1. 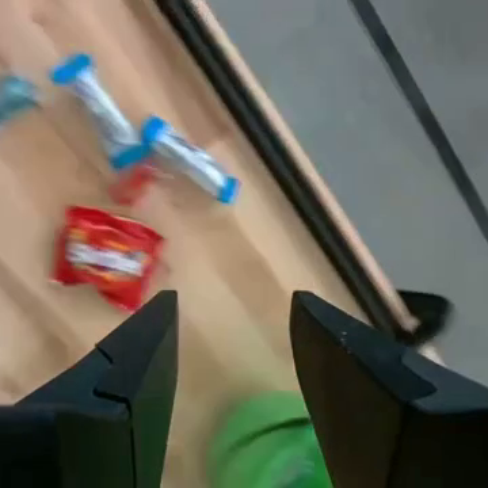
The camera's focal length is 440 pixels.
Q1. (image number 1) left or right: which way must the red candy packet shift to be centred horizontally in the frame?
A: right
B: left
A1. A

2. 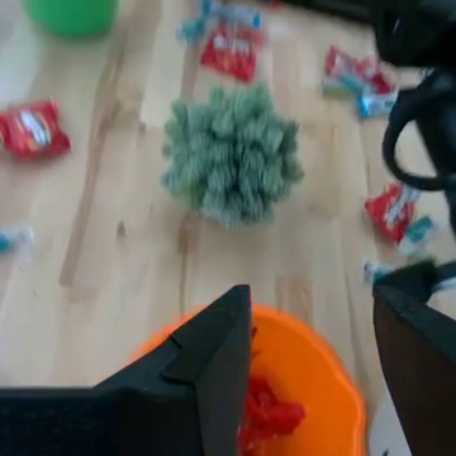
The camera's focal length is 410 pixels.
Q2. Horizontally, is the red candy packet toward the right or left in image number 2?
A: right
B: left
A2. A

